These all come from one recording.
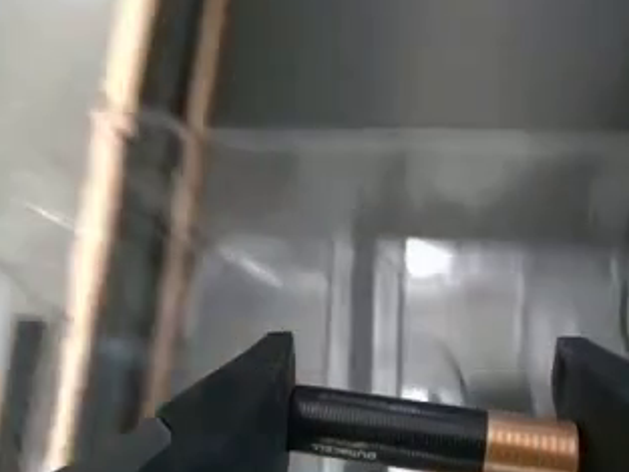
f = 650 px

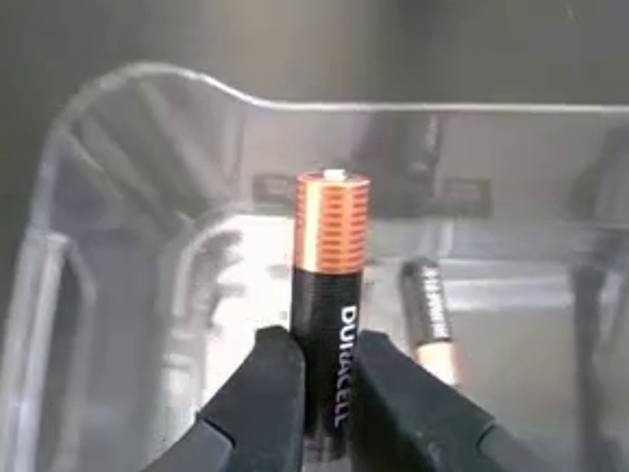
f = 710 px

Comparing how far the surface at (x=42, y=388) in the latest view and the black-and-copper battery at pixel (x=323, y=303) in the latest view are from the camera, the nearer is the black-and-copper battery at pixel (x=323, y=303) in the latest view.
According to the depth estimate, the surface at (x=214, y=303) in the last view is 29.5 centimeters from the camera.
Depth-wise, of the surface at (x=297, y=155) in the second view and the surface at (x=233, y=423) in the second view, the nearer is the surface at (x=233, y=423) in the second view.
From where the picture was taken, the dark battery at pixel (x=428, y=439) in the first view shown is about 9.0 centimeters away.
